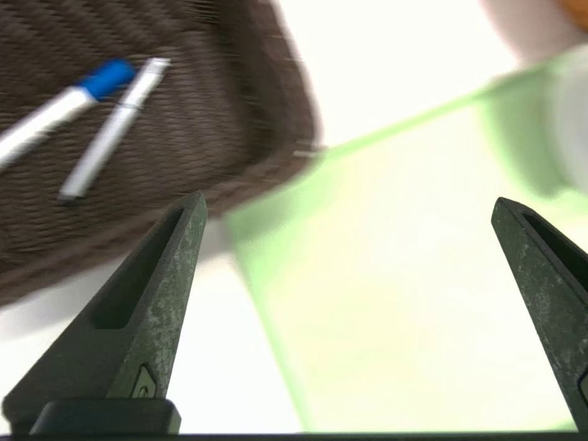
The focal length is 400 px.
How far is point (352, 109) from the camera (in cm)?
33.4
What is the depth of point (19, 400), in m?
0.060
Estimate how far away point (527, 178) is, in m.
0.319
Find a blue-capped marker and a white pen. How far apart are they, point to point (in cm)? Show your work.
Blue-capped marker: pixel (16, 141), depth ≈ 31.4 cm
White pen: pixel (104, 144), depth ≈ 31.4 cm
Difference across the image ≈ 7.1 cm
Depth difference = 31.4 - 31.4 = 0.0 cm
Straight-line distance = √(difference across the image² + depth difference²) = √(7.1² + 0.0²) = 7.1 cm
